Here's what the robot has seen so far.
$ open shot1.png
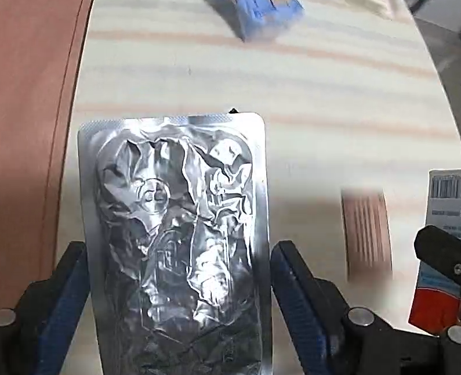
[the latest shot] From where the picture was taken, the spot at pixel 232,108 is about 39cm away.
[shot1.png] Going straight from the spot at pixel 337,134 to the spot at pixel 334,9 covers 22cm.
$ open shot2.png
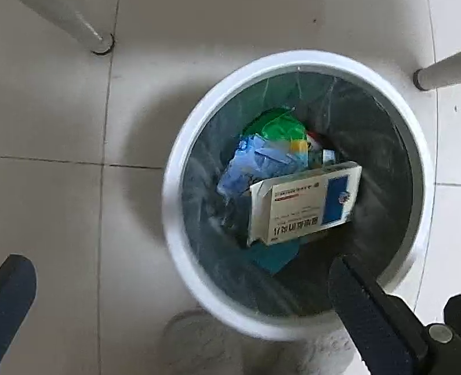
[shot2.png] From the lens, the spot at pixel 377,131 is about 40cm away.
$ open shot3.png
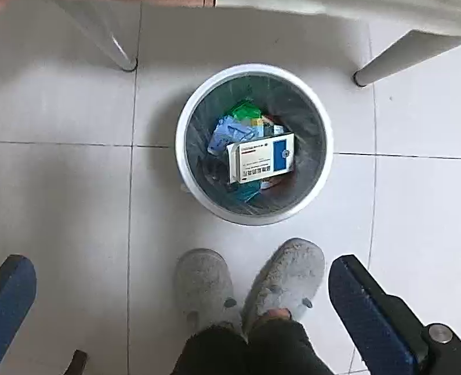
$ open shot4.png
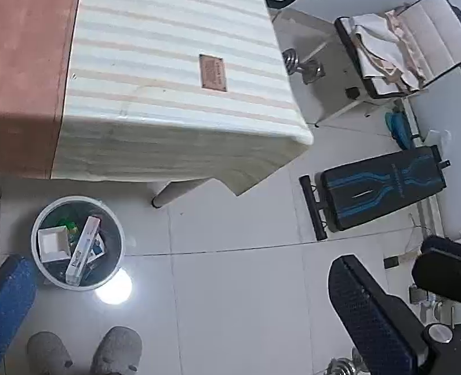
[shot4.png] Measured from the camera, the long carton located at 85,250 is 90cm away.
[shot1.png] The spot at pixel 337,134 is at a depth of 42cm.
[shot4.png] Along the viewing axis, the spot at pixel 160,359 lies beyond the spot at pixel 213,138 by 51cm.
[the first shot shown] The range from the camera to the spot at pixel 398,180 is 42cm.
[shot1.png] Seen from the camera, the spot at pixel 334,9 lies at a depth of 49cm.
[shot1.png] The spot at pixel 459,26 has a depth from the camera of 167cm.
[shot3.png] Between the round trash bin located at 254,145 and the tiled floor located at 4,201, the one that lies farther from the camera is the tiled floor.
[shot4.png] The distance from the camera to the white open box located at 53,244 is 86cm.
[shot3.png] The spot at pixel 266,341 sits 69cm from the camera.
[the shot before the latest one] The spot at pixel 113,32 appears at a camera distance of 59cm.
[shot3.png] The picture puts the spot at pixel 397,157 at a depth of 91cm.
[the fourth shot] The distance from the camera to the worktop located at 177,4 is 66cm.
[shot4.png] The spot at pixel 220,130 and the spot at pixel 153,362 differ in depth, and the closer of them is the spot at pixel 220,130.
